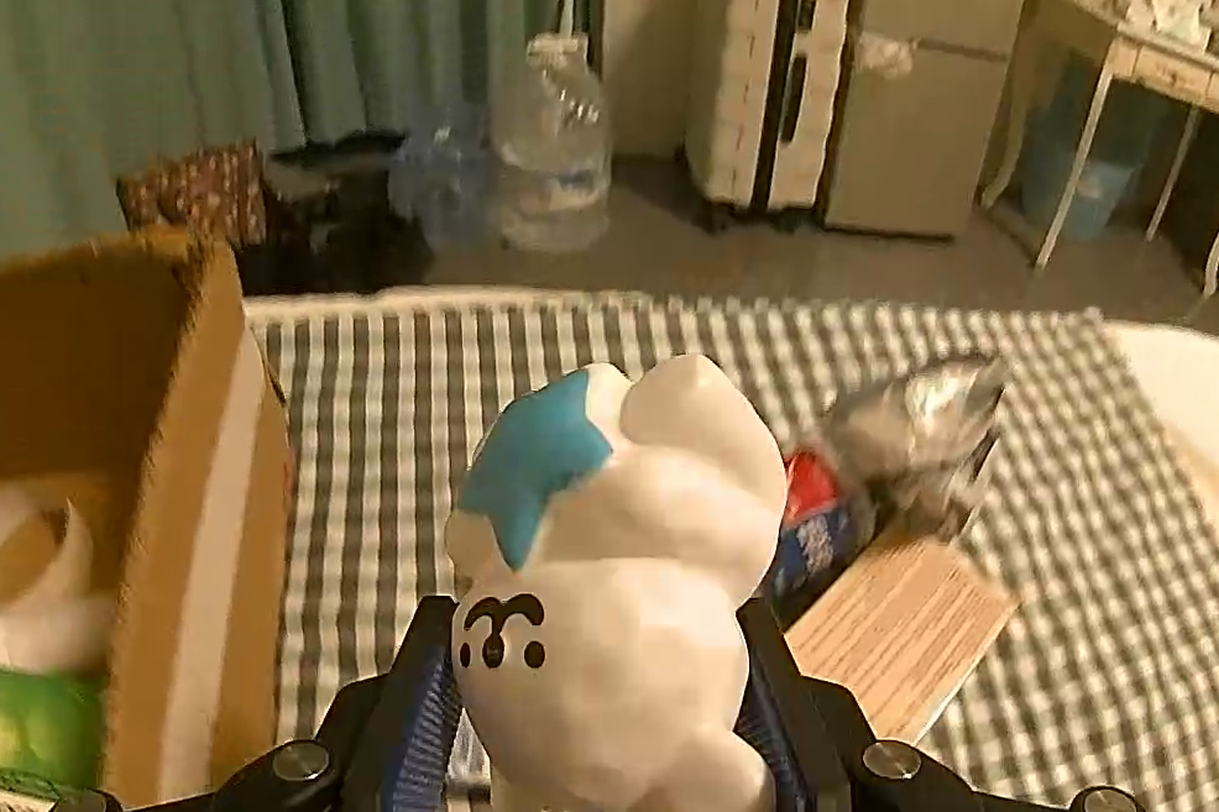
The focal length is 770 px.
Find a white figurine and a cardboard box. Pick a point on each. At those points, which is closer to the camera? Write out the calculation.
White figurine: pixel (610, 535), depth ~ 9.3 cm
Cardboard box: pixel (101, 367), depth ~ 31.8 cm
Compare the depths: 9.3 < 31.8
Closer: white figurine
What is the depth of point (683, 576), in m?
0.094
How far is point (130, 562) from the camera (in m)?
0.180
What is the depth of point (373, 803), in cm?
7.0
